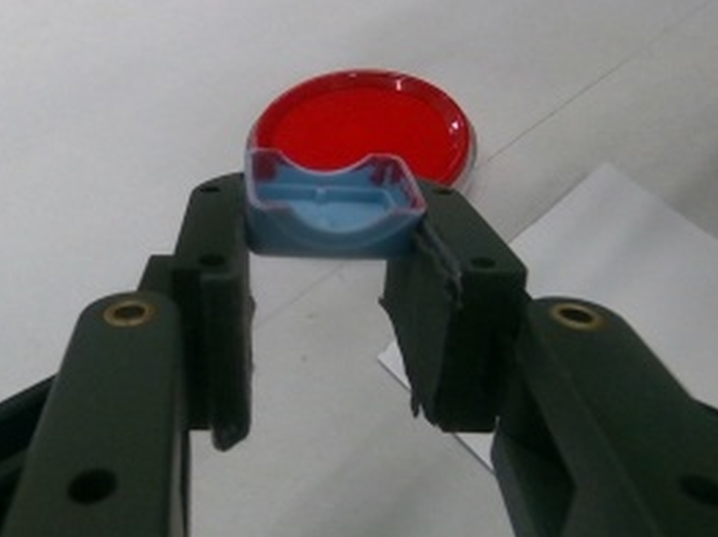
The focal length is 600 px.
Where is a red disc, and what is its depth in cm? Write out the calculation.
Pixel: (354, 113)
Edge pixels: (267, 110), (471, 134)
Span in the image = sqrt((471 - 267)**2 + (134 - 110)**2) = 205 px
True span ~ 7.3 cm
Depth = focal length * true span / span in the image = 600 * 7.3 / 205 = 21.4 cm
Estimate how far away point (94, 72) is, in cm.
27.8
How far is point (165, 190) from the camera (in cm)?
22.3
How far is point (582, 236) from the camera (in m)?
0.189
